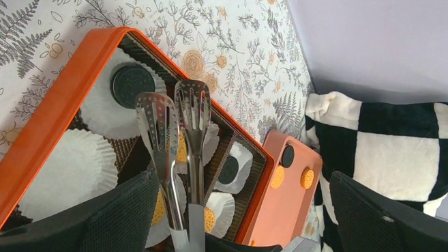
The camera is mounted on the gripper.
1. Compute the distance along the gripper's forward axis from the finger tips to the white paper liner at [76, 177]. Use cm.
7.1
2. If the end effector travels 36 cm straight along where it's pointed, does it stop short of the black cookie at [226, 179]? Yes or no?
No.
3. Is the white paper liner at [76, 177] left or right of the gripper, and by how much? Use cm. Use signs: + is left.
16.8
